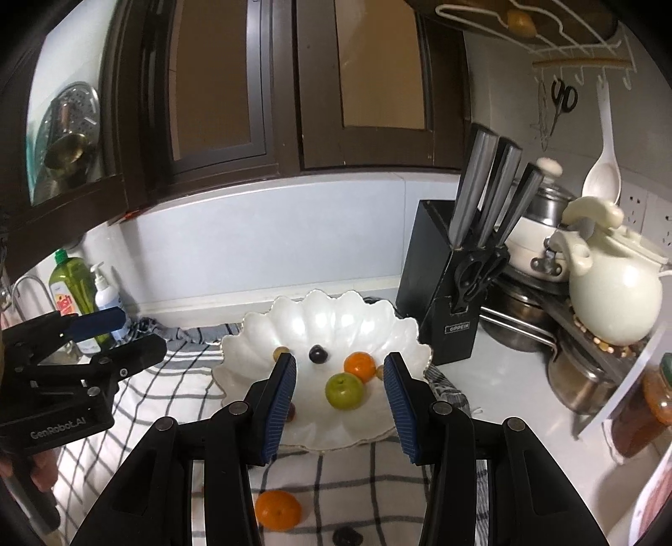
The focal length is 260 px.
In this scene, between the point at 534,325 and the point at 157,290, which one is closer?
the point at 534,325

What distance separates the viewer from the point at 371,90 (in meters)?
0.387

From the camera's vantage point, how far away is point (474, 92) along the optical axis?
14.37 inches

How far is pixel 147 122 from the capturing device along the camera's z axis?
1.240 ft

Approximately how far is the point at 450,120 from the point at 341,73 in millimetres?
239

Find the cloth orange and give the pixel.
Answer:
(279, 510)

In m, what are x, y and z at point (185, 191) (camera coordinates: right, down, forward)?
(-0.326, -0.205, 0.447)

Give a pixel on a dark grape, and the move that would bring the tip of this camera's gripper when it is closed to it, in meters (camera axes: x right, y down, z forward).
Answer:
(317, 354), offset (-0.034, 0.060, 0.245)

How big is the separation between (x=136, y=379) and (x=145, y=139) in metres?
0.510

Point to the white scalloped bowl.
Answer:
(402,336)

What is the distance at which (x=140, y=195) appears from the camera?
1.187ft

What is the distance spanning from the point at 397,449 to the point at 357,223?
0.358 meters

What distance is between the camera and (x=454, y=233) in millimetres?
254

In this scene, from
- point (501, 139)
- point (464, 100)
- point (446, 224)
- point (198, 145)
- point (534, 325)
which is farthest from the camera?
point (198, 145)

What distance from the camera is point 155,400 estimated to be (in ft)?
1.023

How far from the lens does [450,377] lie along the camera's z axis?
34.9cm

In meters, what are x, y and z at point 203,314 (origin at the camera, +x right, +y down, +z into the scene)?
(-0.275, 0.052, 0.470)

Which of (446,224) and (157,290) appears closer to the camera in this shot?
(446,224)

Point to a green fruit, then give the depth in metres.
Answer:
(345,390), 0.290 metres

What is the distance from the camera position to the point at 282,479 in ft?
0.751

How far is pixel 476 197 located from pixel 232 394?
1.141 feet
